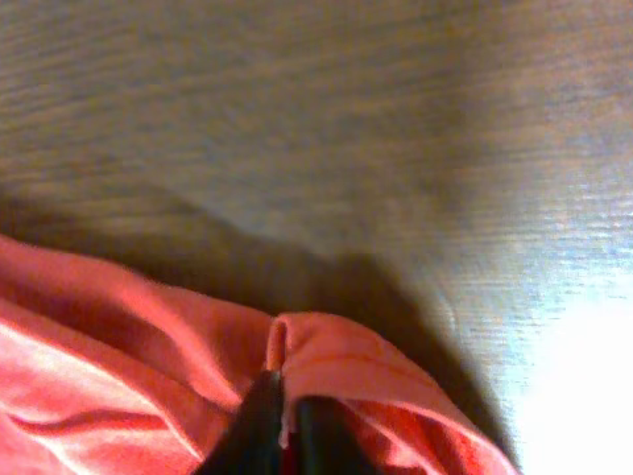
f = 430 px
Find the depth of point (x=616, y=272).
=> The depth is 8.4 cm.
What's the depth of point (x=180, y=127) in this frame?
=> I'd say 10.1 cm.
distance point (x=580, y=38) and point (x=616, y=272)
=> I get 4.3 cm.
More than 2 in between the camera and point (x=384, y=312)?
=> Yes
